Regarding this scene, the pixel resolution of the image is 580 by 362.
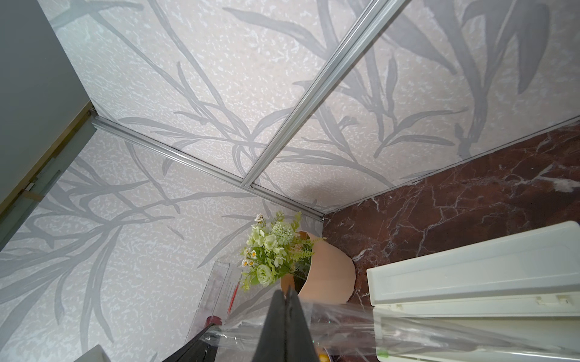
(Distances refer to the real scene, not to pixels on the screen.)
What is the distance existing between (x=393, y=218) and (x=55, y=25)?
92.4 cm

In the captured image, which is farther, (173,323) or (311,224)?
(311,224)

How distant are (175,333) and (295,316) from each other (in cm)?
77.1

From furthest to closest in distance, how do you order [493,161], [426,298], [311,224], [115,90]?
[311,224] > [115,90] > [493,161] > [426,298]

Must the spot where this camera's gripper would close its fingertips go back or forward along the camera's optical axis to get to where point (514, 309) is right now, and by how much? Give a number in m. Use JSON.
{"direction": "forward", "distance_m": 0.179}

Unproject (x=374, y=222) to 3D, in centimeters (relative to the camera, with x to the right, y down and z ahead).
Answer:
(29.1, 12.1, 65.3)

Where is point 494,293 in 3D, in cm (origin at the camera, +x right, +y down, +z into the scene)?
(30.8, 15.1, 29.5)

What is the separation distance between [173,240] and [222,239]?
6.57 inches

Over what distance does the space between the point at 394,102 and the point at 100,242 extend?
0.884m

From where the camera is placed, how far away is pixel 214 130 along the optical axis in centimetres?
63.2

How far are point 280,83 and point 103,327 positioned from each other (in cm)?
78.4

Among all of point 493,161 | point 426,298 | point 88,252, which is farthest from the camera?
point 88,252

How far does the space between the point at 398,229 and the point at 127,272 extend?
82.1 cm

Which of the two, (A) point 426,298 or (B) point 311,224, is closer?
(A) point 426,298

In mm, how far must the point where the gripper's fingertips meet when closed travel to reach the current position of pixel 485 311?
381

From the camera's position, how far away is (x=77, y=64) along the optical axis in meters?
0.518

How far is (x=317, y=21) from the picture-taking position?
332 mm

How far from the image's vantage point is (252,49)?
394 millimetres

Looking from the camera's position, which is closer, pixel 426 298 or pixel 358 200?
pixel 426 298

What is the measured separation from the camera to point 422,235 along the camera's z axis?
49.9 centimetres

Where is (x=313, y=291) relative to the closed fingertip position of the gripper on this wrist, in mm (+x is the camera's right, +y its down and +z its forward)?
(83, 228, 463)

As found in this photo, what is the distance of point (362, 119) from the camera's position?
47.3 cm

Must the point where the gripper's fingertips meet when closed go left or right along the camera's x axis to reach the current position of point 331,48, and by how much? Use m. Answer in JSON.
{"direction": "right", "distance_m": 0.084}

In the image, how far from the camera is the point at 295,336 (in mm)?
66

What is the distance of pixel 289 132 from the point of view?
0.503 meters

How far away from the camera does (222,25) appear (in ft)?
1.208

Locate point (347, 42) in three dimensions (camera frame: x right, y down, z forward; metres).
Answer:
(0.101, -0.205, 0.321)
